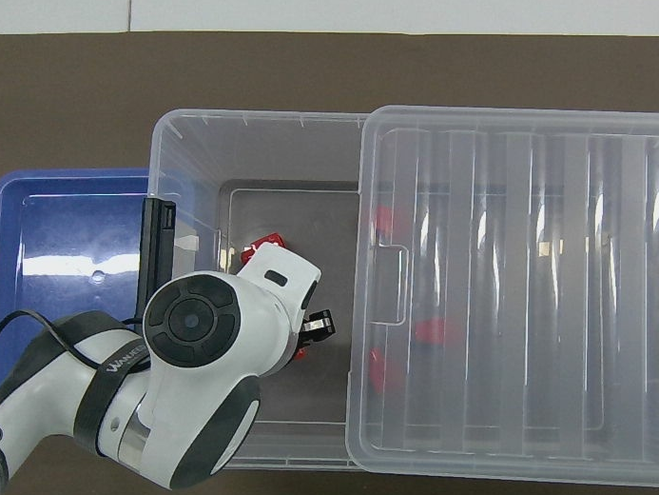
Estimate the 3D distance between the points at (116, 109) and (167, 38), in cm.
12.1
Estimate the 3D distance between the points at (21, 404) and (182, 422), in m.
0.116
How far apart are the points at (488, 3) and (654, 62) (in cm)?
24.3
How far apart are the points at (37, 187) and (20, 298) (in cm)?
14.7
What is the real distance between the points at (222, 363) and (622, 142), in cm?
48.8
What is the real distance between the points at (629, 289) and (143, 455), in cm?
49.0
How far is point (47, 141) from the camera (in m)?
0.882
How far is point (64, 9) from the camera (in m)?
0.910
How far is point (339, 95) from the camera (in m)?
0.890
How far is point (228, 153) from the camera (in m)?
0.878
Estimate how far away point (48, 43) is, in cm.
90.3
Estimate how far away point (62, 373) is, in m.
0.481
